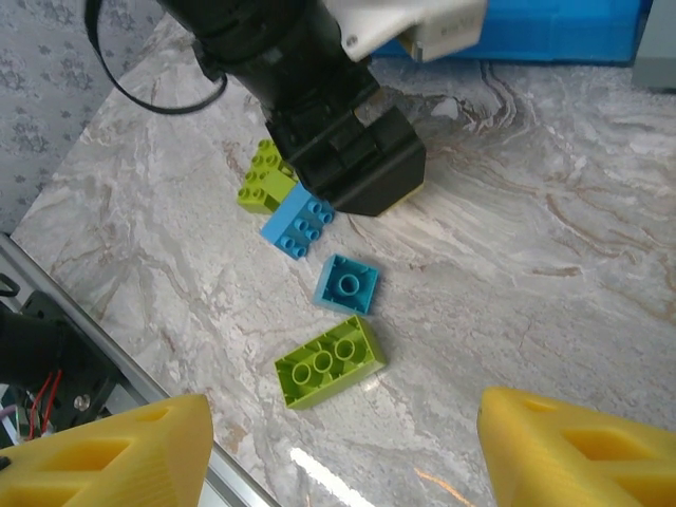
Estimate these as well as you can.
depth from camera for the lime green lego at <330, 362>
Answer: 258 mm
Is the gap between the camera and the small light blue lego at <348, 283> smaller than 100 mm?
Answer: nope
Is the spot at <264, 267> less than 700 mm out from the lens?
Answer: yep
I need to know: is the spot at <367, 436> over 400 mm from the camera?
Answer: nope
What's the depth to the spot at <481, 419>?
Answer: 93 mm
How much distance separates the camera from the spot at <41, 153>?
Answer: 605 mm
From this vantage point, how far off is the spot at <471, 32>?
Answer: 216 mm
Where along the depth axis is the spot at <620, 218>, counting from the camera?
Answer: 225 mm
